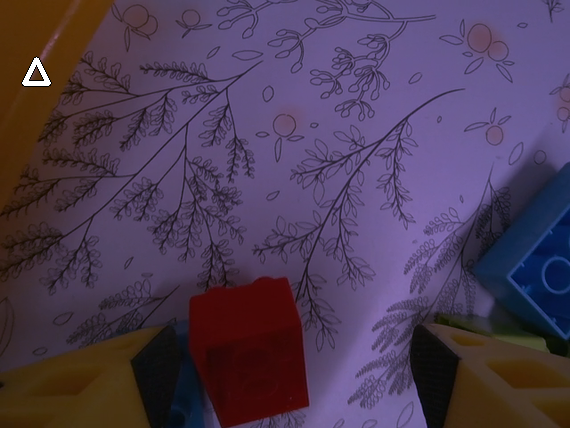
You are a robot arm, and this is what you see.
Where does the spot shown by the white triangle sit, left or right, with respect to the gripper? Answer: left
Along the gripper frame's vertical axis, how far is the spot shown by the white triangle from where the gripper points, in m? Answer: 0.066 meters up
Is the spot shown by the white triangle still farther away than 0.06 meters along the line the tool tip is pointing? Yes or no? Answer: no
